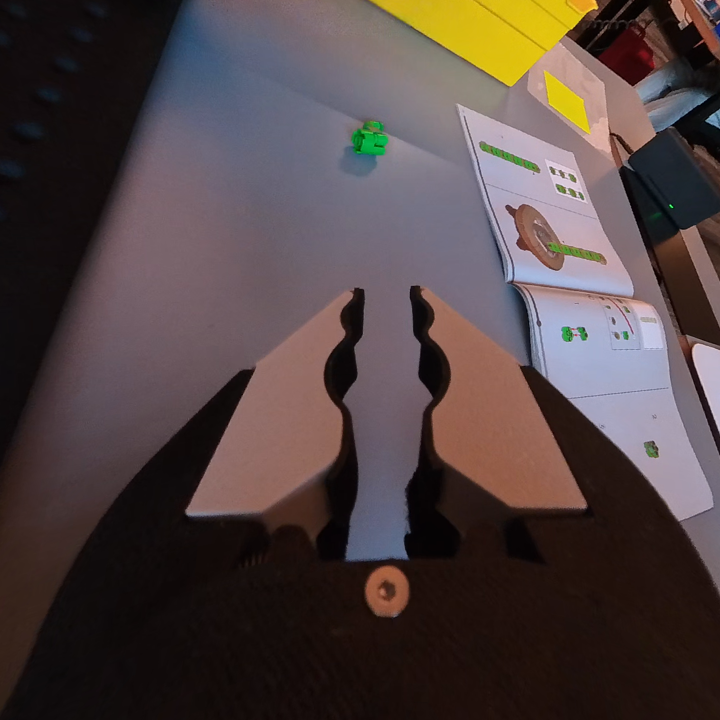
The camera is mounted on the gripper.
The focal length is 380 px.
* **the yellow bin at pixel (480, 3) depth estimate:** 32.0 cm
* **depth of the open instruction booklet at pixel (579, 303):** 29.5 cm
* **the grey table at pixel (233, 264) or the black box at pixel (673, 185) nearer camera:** The grey table
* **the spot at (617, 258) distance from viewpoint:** 36.6 cm
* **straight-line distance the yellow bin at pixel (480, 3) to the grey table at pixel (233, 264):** 35.7 cm
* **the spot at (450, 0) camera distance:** 32.1 cm
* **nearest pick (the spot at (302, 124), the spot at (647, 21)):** The spot at (302, 124)
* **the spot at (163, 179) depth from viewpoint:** 19.8 cm
